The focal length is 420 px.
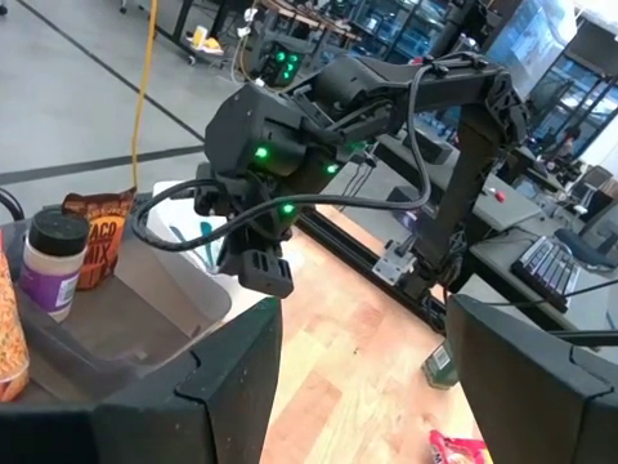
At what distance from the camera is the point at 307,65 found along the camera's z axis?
509.1cm

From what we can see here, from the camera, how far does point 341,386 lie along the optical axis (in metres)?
0.531

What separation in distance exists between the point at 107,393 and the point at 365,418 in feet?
0.989

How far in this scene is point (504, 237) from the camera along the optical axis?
118.0 centimetres

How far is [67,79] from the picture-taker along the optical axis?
2683 mm

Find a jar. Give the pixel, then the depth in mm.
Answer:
(50,263), 362 mm

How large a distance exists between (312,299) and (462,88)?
36.9 centimetres

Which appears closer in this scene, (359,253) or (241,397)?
(241,397)

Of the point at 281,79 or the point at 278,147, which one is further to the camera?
the point at 281,79

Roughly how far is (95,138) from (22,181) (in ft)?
1.966

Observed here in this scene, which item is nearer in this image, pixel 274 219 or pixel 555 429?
pixel 555 429

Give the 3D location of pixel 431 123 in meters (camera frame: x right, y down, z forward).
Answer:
(0.354, -0.312, 1.187)

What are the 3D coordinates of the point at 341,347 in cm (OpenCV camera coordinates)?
(4.7, 16.4, 59.1)

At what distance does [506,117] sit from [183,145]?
8.280 ft

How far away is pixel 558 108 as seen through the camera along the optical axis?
4345mm

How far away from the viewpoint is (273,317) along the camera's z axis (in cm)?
9.3

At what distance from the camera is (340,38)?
4.989 metres

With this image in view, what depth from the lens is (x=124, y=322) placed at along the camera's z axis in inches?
17.77
